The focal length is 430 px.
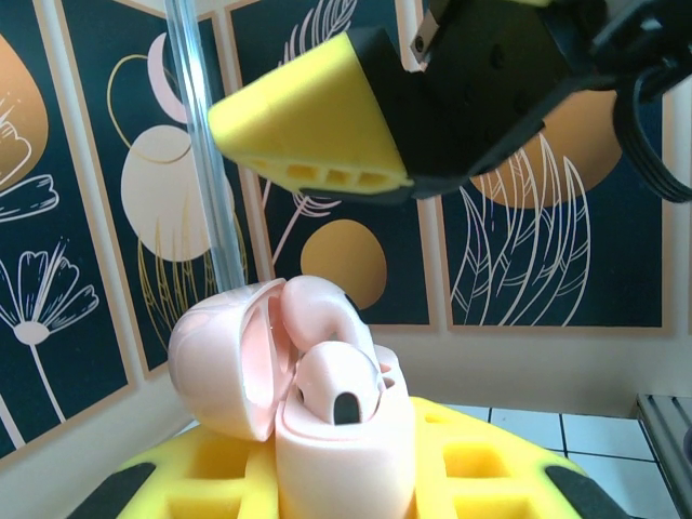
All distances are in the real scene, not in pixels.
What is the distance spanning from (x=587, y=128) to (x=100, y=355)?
792 millimetres

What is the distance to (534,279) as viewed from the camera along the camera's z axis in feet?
2.251

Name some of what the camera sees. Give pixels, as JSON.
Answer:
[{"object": "pale pink charging case", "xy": [346, 458]}, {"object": "pale pink earbud", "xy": [336, 390]}]

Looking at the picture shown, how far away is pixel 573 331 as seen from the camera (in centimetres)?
68.0

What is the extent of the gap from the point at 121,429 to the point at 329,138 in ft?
2.308

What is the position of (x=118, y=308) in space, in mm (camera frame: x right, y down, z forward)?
(-359, 74, 676)

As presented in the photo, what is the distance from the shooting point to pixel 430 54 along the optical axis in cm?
15.8

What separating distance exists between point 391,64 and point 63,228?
2.013 feet

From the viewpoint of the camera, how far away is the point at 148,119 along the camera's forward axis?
74.9 cm

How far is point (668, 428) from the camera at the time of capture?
57.4cm

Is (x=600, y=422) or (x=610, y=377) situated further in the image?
(x=610, y=377)

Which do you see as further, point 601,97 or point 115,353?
point 115,353

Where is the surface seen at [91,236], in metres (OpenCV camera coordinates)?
(-0.381, -0.039, 0.640)

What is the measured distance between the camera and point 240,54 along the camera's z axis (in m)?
0.793

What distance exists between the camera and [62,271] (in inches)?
23.49

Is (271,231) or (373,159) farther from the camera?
(271,231)

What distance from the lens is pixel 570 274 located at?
0.663 metres

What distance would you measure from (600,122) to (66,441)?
2.863 ft
